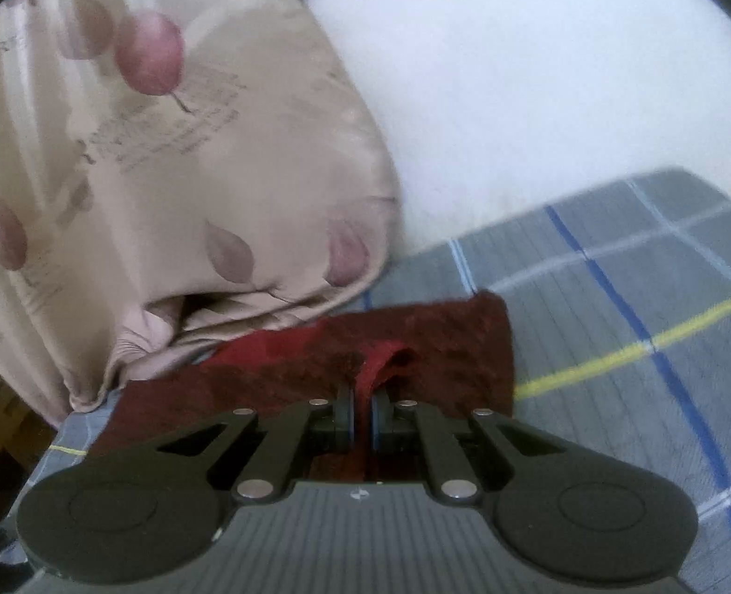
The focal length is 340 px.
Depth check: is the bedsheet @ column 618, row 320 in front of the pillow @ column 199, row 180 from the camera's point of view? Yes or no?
Yes.

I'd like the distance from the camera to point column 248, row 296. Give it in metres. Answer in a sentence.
From the viewpoint of this photo, point column 248, row 296 is 0.441 metres away.

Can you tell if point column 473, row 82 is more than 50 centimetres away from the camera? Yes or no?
No.

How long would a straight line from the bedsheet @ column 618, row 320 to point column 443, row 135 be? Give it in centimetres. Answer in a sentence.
The bedsheet @ column 618, row 320 and point column 443, row 135 sit about 24.0 centimetres from each other.

